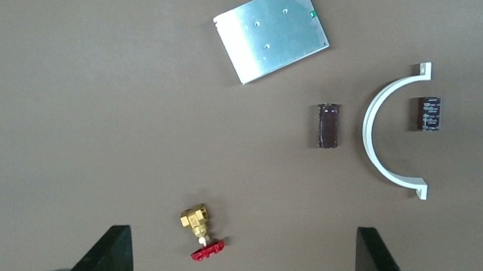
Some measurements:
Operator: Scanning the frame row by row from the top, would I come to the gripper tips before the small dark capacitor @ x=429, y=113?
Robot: No.
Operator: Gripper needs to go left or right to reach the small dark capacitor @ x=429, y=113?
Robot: Should be right.
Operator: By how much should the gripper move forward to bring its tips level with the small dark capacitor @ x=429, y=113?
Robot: Around 14.8 inches forward.
